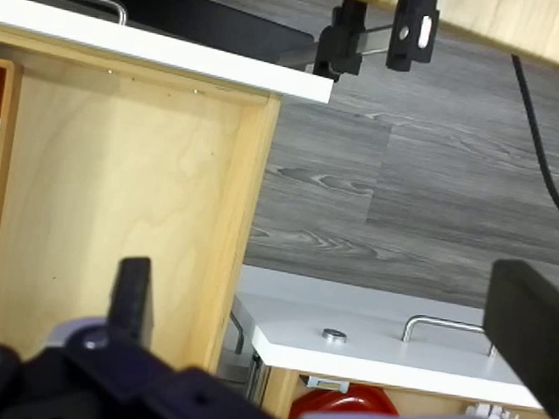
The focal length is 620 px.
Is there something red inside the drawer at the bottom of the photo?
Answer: Yes, there is.
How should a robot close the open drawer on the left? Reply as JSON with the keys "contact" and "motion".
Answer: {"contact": "the outer face of the white front panel or its handle", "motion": "push gently and evenly toward the cabinet, along the drawer's slides, keeping the gripper clear of the gap"}
Can you tell how far the point at x=447, y=277 is from the camera?
Answer: 153.4 centimetres
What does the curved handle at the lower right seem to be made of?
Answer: Shiny metal.
For this image, determine the depth of the point at x=171, y=388.
Answer: 9.2 centimetres
